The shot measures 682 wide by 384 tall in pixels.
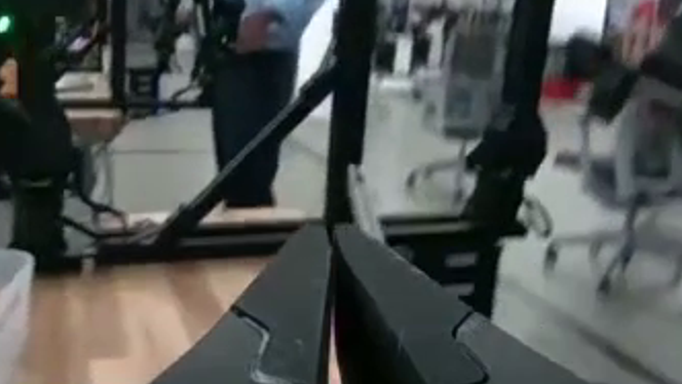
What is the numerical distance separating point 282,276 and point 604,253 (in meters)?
3.467

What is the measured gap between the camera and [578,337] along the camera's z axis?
8.320 feet

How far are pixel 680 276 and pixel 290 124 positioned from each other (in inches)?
113.92

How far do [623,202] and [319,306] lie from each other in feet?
10.024

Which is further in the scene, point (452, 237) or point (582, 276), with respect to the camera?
point (582, 276)

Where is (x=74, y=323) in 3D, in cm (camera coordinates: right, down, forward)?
(-24.8, 12.2, 60.7)

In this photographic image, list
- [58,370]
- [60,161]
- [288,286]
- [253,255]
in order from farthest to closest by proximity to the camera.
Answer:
1. [253,255]
2. [60,161]
3. [58,370]
4. [288,286]

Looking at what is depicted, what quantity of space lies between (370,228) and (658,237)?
3020 millimetres

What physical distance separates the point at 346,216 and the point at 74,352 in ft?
1.244

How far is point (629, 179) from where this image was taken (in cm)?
285.8

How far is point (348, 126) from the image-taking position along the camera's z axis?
0.811 metres

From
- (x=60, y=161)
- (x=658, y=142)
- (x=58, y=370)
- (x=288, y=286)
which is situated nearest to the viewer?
(x=288, y=286)

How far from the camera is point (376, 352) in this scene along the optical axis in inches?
3.06

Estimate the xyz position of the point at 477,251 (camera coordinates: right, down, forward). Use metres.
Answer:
(0.182, 0.079, 0.925)

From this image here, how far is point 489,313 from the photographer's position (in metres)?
0.956

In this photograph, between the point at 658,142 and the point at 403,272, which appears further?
the point at 658,142

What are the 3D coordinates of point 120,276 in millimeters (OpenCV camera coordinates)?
(-243, 92, 719)

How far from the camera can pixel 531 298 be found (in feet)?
9.330

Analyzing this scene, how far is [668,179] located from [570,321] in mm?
765

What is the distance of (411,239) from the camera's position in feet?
2.893

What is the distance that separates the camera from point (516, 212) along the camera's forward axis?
36.91 inches

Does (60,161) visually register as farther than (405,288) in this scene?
Yes

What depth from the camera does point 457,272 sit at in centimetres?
92.0
